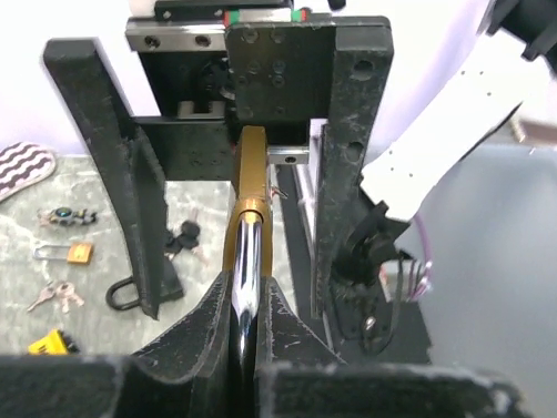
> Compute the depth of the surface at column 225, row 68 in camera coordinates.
0.195 metres
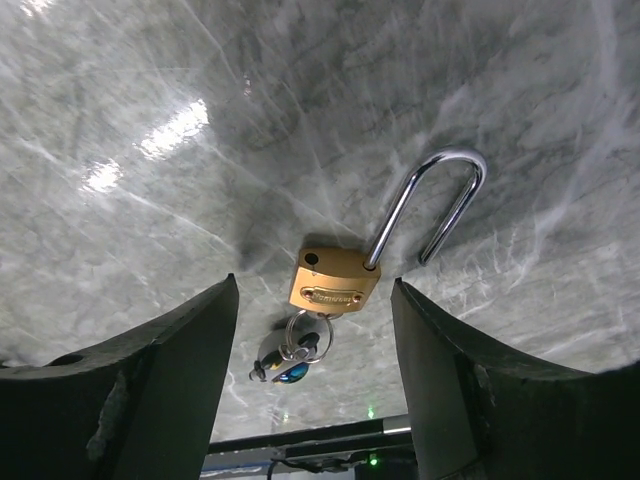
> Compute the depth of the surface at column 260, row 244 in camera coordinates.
0.142 metres
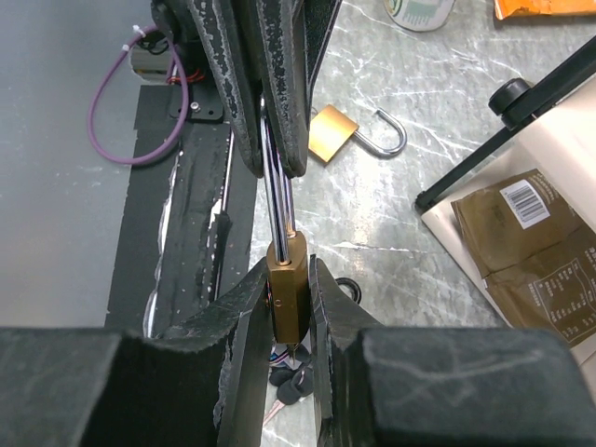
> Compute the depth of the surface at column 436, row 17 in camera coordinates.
0.493 metres
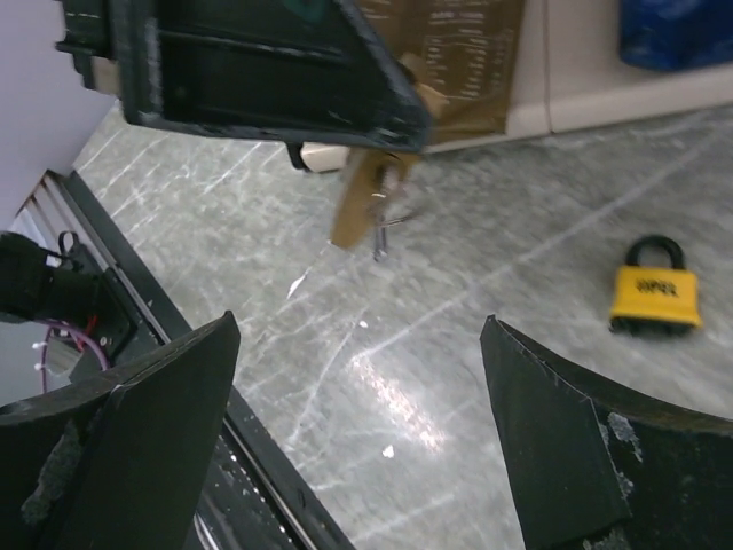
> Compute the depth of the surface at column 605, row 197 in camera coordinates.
0.334 metres
